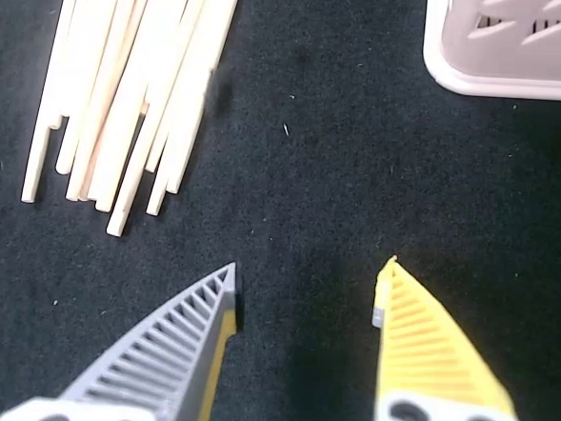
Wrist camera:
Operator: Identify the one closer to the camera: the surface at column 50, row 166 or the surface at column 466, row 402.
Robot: The surface at column 466, row 402
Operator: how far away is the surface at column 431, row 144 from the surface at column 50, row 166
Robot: 6.2 inches
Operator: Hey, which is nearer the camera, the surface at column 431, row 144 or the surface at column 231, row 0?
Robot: The surface at column 431, row 144
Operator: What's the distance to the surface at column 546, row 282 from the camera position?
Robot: 5.8 inches
